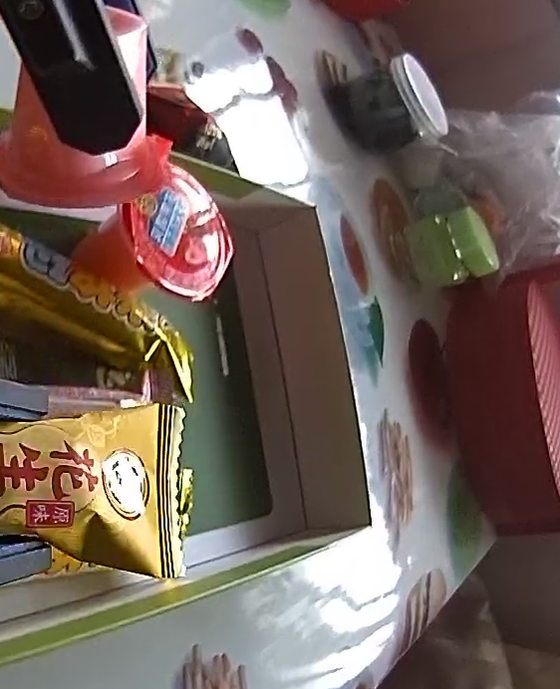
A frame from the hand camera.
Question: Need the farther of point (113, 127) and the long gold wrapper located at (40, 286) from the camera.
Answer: long gold wrapper located at (40, 286)

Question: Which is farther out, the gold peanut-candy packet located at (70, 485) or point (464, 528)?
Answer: point (464, 528)

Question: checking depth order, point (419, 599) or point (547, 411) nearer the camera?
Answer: point (419, 599)

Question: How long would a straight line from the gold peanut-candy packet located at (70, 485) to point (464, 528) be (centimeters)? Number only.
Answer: 40.3

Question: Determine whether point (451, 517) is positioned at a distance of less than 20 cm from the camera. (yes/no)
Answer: No

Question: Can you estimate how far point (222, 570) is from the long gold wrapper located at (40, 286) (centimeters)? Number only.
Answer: 11.1

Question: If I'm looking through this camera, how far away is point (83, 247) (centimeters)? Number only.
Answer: 19.8

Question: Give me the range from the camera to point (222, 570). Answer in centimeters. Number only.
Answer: 19.8

